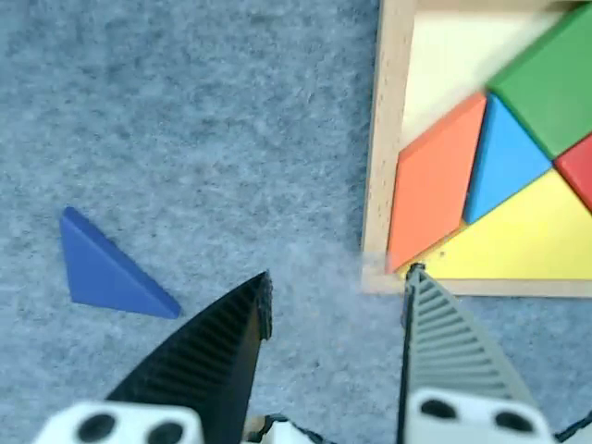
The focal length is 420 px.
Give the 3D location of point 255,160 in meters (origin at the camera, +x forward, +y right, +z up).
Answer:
(0.160, -0.015, 0.023)

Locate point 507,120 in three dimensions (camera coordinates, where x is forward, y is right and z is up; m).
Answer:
(0.138, 0.070, 0.033)

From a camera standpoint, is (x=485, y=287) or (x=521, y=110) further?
(x=485, y=287)

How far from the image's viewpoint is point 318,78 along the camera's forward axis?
144 mm

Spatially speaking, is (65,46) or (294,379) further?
(294,379)

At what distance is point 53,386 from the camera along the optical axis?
0.754 feet

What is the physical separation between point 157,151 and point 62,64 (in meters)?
0.042

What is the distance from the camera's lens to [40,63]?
146mm

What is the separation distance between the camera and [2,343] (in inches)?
8.48

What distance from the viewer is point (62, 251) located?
0.608ft

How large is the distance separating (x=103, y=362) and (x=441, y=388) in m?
0.193

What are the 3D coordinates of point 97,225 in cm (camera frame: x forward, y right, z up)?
(17.8, -8.4, -0.2)

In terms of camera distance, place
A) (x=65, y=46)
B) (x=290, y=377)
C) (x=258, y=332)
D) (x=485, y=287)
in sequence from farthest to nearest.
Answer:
1. (x=290, y=377)
2. (x=485, y=287)
3. (x=65, y=46)
4. (x=258, y=332)

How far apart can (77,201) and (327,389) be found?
0.497ft

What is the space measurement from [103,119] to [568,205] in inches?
6.82

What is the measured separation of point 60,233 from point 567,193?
20.1cm

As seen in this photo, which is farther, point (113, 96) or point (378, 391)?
point (378, 391)

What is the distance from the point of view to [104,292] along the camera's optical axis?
0.605 ft

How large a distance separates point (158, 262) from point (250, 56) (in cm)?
9.7

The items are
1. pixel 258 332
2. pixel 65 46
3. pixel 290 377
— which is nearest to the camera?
pixel 258 332

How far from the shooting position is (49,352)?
21.7 cm

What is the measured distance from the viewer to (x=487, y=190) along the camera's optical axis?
150 millimetres

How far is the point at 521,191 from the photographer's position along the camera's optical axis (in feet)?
0.493
